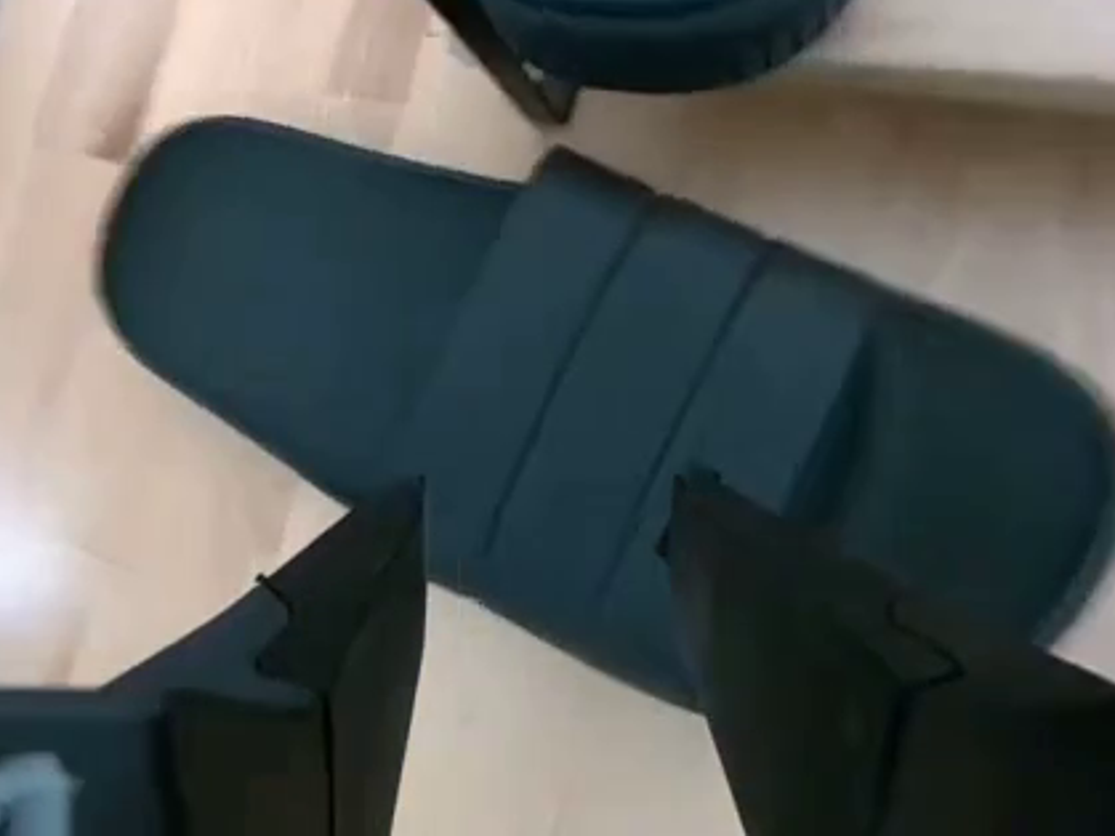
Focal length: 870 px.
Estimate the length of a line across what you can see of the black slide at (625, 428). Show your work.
True size ~ 25.6 cm
Opposite edges: (116, 214), (1070, 615)
Apparent size = sqrt((1070 - 116)**2 + (615 - 214)**2) = 1035 px
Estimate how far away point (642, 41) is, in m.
0.150
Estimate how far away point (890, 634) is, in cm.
6.5
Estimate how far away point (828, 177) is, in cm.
20.6
